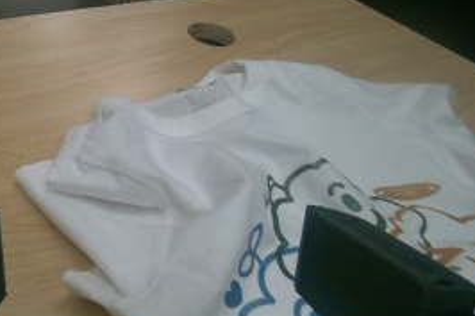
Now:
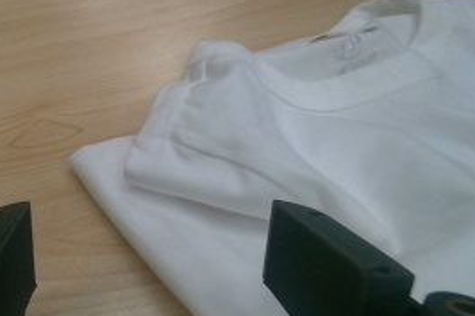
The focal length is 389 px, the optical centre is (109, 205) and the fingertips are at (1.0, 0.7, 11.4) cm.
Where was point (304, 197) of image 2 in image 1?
[154, 188]
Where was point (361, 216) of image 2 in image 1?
[188, 197]
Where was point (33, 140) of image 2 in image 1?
out of view
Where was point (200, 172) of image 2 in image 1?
[92, 178]
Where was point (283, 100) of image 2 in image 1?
[153, 132]
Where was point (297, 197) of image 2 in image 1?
[150, 189]
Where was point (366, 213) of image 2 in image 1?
[193, 195]
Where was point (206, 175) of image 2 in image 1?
[95, 180]
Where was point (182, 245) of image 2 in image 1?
[87, 223]
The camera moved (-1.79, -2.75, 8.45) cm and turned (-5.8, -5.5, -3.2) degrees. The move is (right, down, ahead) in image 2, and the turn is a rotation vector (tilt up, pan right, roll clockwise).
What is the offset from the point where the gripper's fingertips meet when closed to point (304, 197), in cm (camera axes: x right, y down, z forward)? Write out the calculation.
Same point in image 1: (154, 188)
Lens distortion: small
Corrected for the turn = (154, 188) rotated by (5.8, 5.5, 3.2) degrees = (195, 151)
Shift in x = 195 − 304 = -109 px
Pixels from centre = 195 − 109 = 86 px
Depth = (focal length × move right − pixels from centre × move ahead) / shift = (389 × (-1.79) − 86 × 8.45) / (-109) = (-696.31 − 726.7) / (-109) = -1423.01 / (-109) = 13.1 cm
Right of the camera = (x − centre x) × depth / focal length = (304 − 109) × 13.1 / 389 = 6.6 cm
Down from the camera = (y − centre y) × depth / focal length = (197 − 205) × 13.1 / 389 = -0.3 cm
From the fingertips = (right, down, depth) − fingertips = (6.6, -0.3, 13.1) − (1.0, 0.7, 11.4) = (5.6, -1.0, 1.7) cm
Between the fingers? no
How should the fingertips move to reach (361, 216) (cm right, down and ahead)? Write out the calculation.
Same point in image 1: (188, 197)
Lens distortion: small
Corrected for the turn = (188, 197) rotated by (5.8, 5.5, 3.2) degrees = (230, 162)
Shift in x = 230 − 361 = -131 px
Pixels from centre = 230 − 109 = 121 px
Depth = (focal length × move right − pixels from centre × move ahead) / shift = (389 × (-1.79) − 121 × 8.45) / (-131) = (-696.31 − 1022.45) / (-131) = -1718.76 / (-131) = 13.1 cm
Right of the camera = (x − centre x) × depth / focal length = (361 − 109) × 13.1 / 389 = 8.5 cm
Down from the camera = (y − centre y) × depth / focal length = (216 − 205) × 13.1 / 389 = 0.4 cm
From the fingertips = (right, down, depth) − fingertips = (8.5, 0.4, 13.1) − (1.0, 0.7, 11.4) = (7.5, -0.3, 1.7) cm
Between the fingers? no
